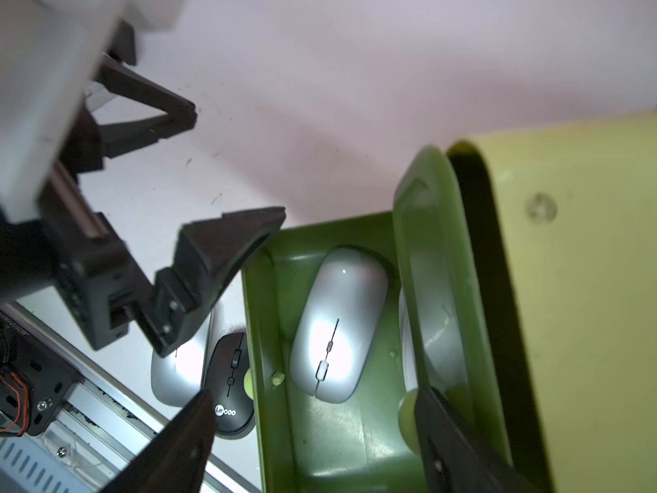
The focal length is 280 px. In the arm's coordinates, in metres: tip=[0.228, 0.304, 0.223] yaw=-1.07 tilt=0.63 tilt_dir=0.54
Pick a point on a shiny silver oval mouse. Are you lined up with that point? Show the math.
Shiny silver oval mouse: pixel (338, 325)
Going straight down, the gripper lands at: (326, 344)
Error right in the image ≈ 0.009 m
Error up in the image ≈ 0.014 m
Image right, in the arm's axes = (cos(yaw), sin(yaw)) = (cos(-1.07), sin(-1.07)) = (0.480, -0.877)
Image up, in the arm's axes = (-sin(yaw), cos(yaw)) = (0.877, 0.480)
Move = error right · image right + error up · image up = 0.009 · (0.480, -0.877) + 0.014 · (0.877, 0.480) = (0.017, -0.001) m
Goal = tip + move = (0.228, 0.304) + (0.017, -0.001) = (0.245, 0.303) m
Distance to move = √(0.017² + (-0.001)²) = 0.017 m
Lined up (within 0.02 m)? 0.017 < 0.02, so yes
